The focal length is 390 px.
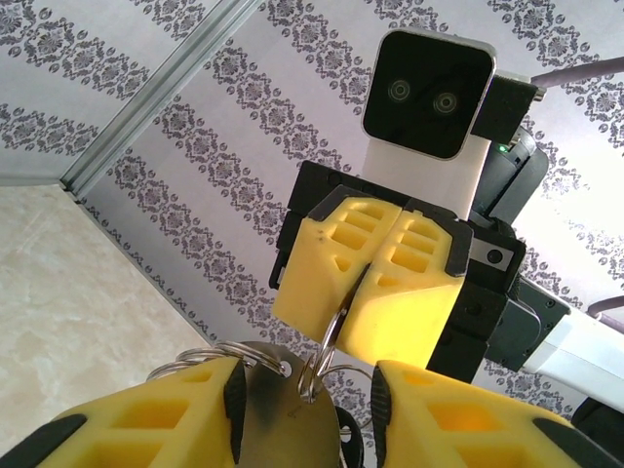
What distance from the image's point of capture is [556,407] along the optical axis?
697mm

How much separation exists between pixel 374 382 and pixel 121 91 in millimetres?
675

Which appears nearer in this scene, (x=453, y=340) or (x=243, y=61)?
(x=453, y=340)

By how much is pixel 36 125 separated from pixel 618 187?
0.914 m

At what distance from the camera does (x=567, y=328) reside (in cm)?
25.6

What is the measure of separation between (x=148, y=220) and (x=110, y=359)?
32.3cm

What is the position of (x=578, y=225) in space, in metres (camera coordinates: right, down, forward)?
(0.467, -0.020, 0.648)

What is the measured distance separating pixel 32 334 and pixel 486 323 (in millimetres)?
437

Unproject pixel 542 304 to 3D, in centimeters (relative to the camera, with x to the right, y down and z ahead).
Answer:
(15.1, 4.3, 24.2)

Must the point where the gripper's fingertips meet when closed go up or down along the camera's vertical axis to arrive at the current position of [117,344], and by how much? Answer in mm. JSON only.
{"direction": "down", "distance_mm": 101}

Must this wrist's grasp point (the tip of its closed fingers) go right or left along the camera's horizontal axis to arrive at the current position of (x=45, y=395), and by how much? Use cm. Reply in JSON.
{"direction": "left", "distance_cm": 24.9}

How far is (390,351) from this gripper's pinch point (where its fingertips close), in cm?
2.3

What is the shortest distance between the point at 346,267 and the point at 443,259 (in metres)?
0.032

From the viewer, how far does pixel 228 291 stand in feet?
2.367

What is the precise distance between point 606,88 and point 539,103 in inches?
4.09

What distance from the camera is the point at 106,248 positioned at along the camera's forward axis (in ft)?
2.003

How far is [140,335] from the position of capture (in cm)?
52.6

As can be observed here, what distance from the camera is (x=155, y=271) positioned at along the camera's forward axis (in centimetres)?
72.9

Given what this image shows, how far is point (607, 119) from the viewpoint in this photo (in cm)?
62.0

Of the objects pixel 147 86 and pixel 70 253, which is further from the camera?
pixel 147 86

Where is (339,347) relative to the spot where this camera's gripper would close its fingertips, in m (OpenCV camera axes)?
(0.008, -0.007, 0.001)

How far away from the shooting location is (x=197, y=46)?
0.645 meters

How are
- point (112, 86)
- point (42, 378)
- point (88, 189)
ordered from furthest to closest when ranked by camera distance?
point (88, 189) > point (112, 86) > point (42, 378)

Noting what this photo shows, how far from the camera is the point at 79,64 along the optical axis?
0.513 meters

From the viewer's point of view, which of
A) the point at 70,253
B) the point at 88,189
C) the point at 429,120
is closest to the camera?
the point at 429,120

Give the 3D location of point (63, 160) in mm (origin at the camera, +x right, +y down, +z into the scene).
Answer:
(-415, -132, 652)
